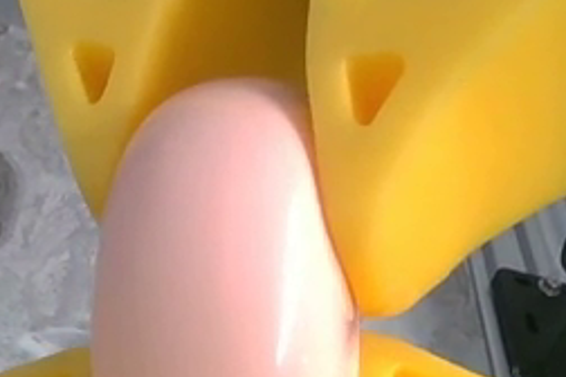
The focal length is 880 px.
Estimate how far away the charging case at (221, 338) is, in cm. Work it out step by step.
Actual size ≈ 1.8 cm
Opposite edges: (93, 338), (358, 338)
Apparent size = 358 - 93 = 265 px
Distance from the camera = focal length × actual size / apparent size = 880 × 1.8 / 265 = 6.0 cm
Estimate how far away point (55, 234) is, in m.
0.488
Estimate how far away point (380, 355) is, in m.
0.072
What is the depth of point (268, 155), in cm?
6.1
